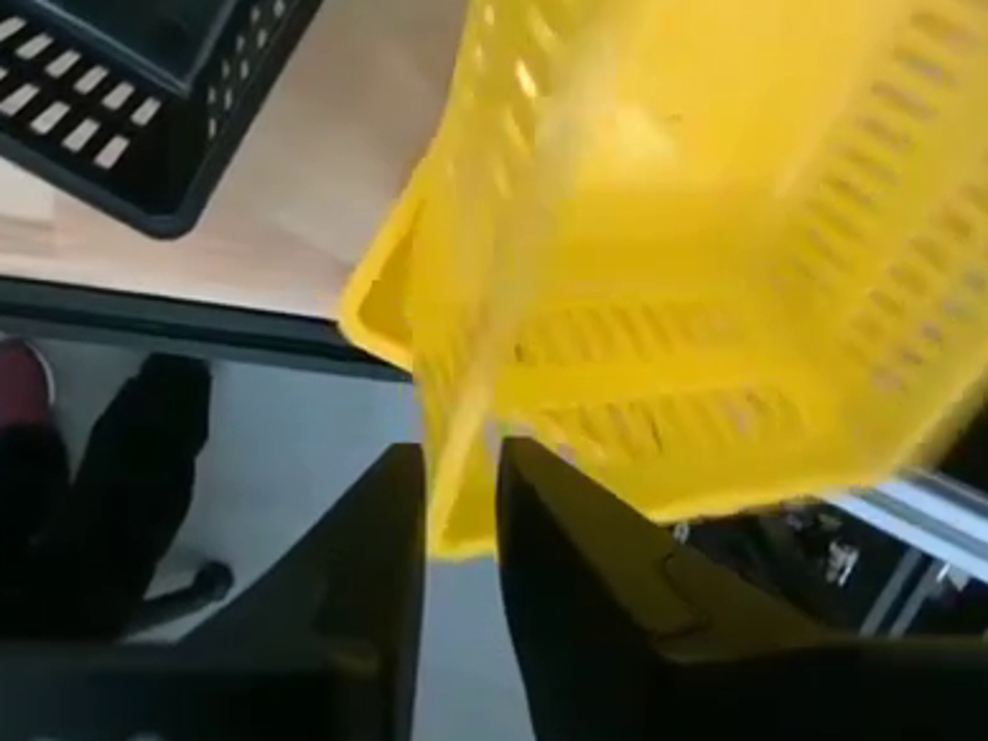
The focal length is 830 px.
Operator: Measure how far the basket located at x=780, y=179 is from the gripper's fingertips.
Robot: Looks like 15.4 cm.
